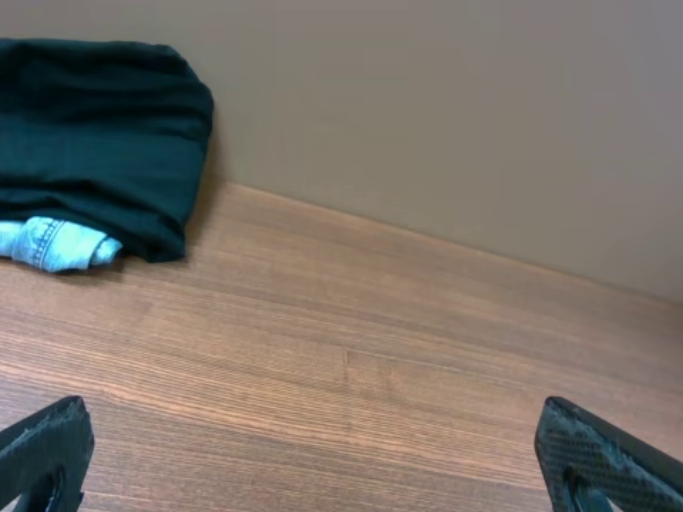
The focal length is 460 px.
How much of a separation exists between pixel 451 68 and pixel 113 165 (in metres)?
0.38

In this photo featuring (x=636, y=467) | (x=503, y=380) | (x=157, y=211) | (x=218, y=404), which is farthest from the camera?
(x=503, y=380)

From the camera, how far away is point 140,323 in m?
0.34

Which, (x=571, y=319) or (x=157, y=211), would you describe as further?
(x=571, y=319)

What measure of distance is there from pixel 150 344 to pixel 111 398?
0.05m

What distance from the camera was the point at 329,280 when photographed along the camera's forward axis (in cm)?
47.1

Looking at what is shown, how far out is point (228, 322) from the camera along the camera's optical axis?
1.214ft

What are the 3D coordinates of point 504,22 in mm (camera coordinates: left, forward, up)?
(-175, 506, 253)

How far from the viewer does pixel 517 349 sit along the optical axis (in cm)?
47.6

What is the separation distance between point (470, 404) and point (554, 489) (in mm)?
306

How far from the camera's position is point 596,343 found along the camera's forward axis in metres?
0.54

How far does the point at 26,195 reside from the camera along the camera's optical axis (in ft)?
1.15

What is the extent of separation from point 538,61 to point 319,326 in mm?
391

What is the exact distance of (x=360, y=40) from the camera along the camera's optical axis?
1.680 ft

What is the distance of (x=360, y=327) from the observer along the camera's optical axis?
0.42 metres

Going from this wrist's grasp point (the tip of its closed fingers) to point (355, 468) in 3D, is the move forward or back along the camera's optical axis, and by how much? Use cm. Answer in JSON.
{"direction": "forward", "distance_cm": 19.8}

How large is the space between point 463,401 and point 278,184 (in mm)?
357

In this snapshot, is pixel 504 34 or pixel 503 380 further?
pixel 504 34

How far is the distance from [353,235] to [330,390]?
0.875 ft

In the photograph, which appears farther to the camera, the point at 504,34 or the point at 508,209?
the point at 508,209

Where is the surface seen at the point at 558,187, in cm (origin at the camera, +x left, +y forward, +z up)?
(-28.3, 61.6, 9.0)

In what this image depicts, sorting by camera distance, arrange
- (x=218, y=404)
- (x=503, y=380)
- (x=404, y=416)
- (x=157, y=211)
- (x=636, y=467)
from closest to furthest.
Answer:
(x=636, y=467), (x=218, y=404), (x=404, y=416), (x=157, y=211), (x=503, y=380)

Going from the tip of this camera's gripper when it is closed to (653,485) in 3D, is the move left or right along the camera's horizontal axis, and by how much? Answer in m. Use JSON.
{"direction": "right", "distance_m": 0.049}

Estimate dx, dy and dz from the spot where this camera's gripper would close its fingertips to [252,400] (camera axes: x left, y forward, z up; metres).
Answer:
(0.055, 0.217, -0.065)

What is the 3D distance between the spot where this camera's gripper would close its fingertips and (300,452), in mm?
216

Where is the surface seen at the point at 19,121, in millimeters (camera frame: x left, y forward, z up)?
(310, 426, 129)

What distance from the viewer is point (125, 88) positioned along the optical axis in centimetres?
46.8
